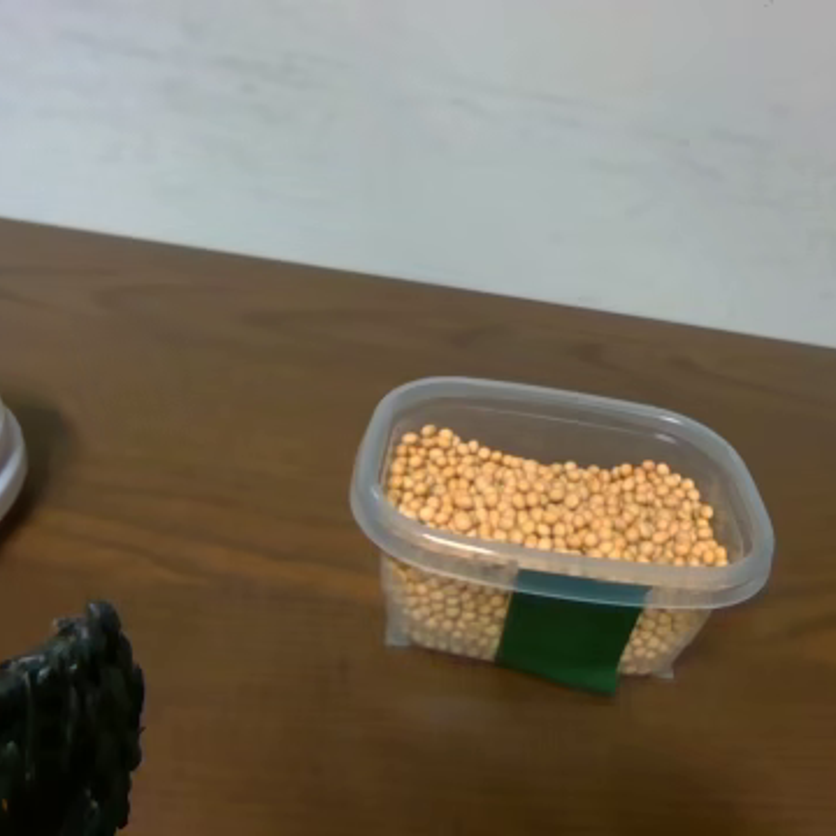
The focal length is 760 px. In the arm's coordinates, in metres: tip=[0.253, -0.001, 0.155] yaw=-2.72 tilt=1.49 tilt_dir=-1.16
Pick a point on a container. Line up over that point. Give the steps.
Container: pixel (453, 577)
Spot straight below the gripper: below the image
Error right in the image ~ -0.002 m
Error up in the image ~ 0.128 m
Image right, in the arm's axes = (cos(yaw), sin(yaw)) = (cos(-2.72), sin(-2.72)) = (-0.912, -0.409)
Image up, in the arm's axes = (-sin(yaw), cos(yaw)) = (0.409, -0.912)
Move = error right * image right + error up * image up = -0.002 * (-0.912, -0.409) + 0.128 * (0.409, -0.912) = (0.054, -0.116) m
New position = tip + move = (0.253, -0.001) + (0.054, -0.116) = (0.307, -0.117) m
Length of the move = sqrt(0.054**2 + (-0.116)**2) = 0.128 m
Lined up before moving (within 0.02 m)? 0.128 >= 0.02, so no
